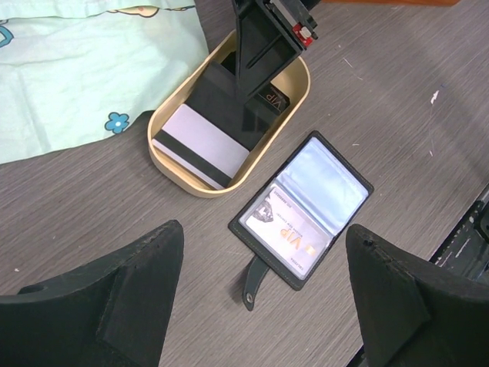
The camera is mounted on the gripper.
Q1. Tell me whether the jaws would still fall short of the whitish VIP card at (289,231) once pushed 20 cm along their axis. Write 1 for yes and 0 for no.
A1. 0

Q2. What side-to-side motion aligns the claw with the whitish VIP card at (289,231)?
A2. 2.5 cm right

